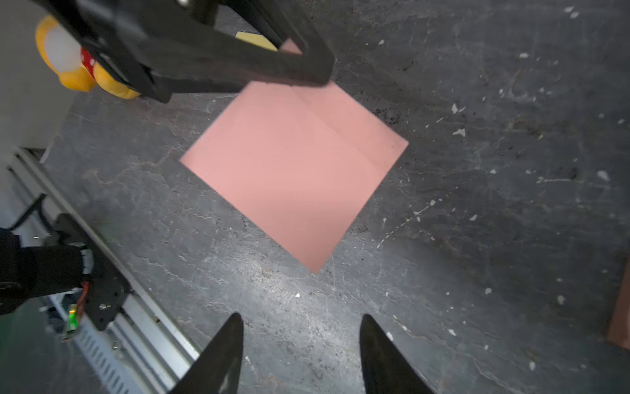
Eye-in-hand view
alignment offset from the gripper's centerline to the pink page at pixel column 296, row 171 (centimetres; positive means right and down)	-0.4, -5.2
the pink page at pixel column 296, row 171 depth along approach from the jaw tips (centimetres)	3.5
